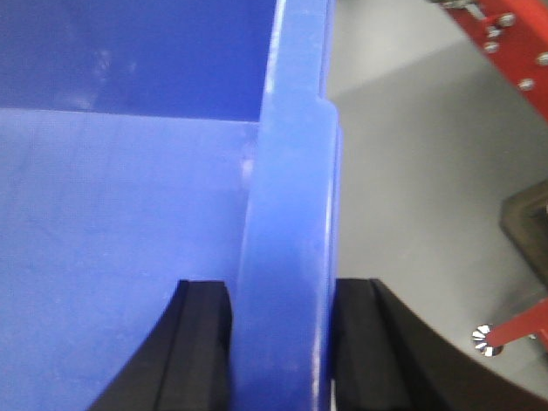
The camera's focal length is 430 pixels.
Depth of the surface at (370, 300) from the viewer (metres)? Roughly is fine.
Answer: 0.10 m
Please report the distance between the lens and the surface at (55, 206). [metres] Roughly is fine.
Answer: 0.29 m
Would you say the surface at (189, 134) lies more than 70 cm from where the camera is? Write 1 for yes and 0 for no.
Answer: 0
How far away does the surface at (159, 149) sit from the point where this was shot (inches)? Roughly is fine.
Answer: 12 in
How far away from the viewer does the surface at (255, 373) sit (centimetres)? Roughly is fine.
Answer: 9 cm
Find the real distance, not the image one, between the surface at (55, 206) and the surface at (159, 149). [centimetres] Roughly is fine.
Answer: 8 cm
